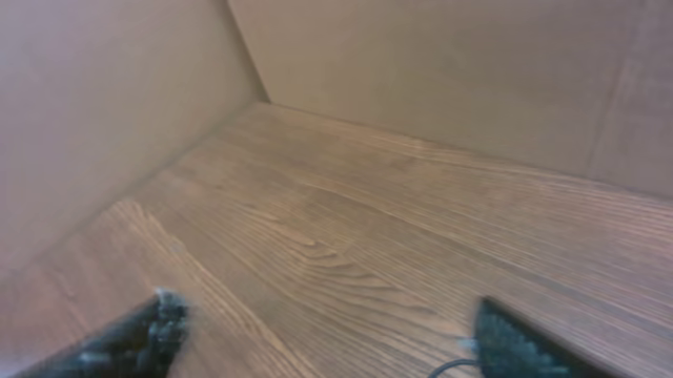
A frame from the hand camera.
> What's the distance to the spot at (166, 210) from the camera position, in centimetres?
64 centimeters
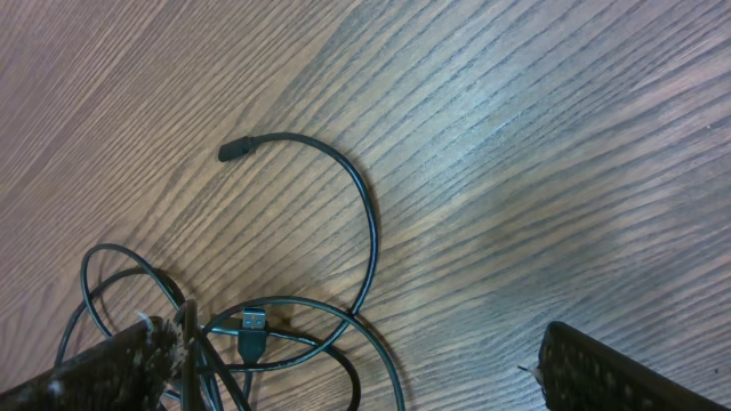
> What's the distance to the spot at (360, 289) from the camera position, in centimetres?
22 centimeters
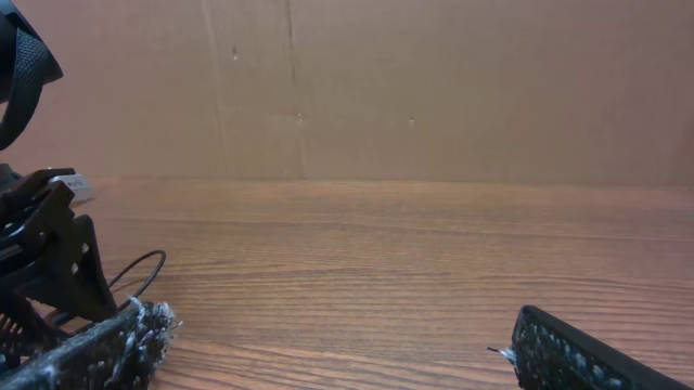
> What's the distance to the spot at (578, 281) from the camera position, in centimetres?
37 centimeters
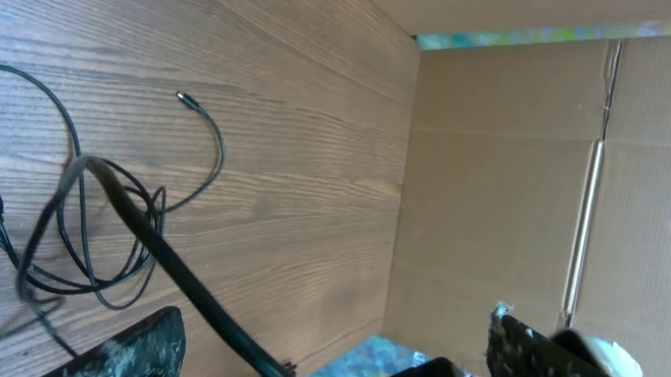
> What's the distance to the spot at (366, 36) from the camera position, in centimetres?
80 centimeters
